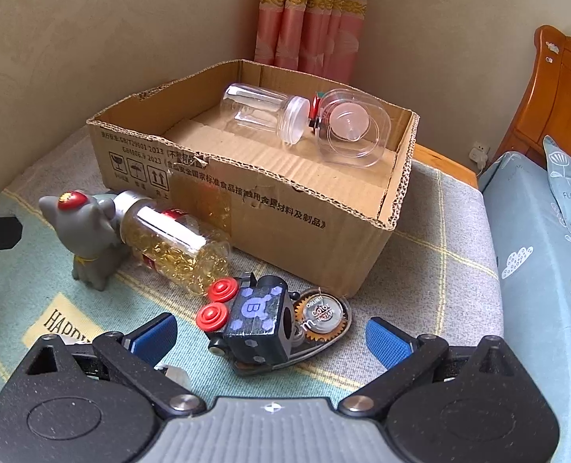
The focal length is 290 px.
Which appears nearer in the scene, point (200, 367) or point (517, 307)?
point (200, 367)

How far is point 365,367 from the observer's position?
17.4 cm

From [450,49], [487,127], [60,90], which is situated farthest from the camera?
[487,127]

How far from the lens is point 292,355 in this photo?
0.544 feet

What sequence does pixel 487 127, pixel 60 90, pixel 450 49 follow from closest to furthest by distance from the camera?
pixel 60 90 → pixel 450 49 → pixel 487 127

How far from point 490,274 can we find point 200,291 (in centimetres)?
27.7

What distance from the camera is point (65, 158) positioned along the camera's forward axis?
0.919 feet

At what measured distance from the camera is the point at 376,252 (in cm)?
16.5

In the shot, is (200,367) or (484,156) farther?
(484,156)

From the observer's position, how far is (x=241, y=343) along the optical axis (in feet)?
0.458

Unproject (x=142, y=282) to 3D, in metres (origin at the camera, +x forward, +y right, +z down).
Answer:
(0.194, -0.104, 0.036)

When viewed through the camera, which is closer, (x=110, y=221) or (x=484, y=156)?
(x=110, y=221)

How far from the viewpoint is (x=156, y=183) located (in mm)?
210

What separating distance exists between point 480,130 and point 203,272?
1.395 meters

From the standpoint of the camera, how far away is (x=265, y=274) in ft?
0.704

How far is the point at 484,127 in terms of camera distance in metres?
1.056

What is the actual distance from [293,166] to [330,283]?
13.0cm

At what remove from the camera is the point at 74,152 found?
0.289 metres

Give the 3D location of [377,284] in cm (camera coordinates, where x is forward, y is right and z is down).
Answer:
(22.2, 7.3, 4.1)

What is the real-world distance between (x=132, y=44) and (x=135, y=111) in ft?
0.814

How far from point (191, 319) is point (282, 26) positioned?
2.242 ft

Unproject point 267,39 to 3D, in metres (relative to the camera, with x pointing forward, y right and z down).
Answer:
(0.607, -0.039, -0.471)

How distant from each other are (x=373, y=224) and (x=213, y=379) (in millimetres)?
129
